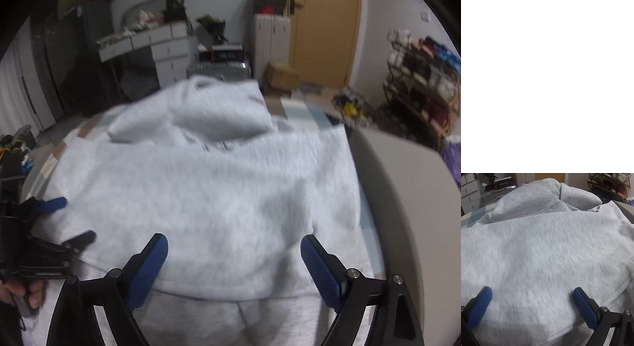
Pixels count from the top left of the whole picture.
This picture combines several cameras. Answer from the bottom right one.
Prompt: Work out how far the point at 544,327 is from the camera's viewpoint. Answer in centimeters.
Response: 7.8 cm

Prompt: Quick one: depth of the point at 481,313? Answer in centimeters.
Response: 6.5 cm

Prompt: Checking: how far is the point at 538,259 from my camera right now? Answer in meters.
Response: 0.124 m

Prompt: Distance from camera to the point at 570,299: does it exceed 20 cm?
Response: no

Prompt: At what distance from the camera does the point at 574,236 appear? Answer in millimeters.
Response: 152 mm

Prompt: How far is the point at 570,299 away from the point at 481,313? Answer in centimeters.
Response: 9.3 cm

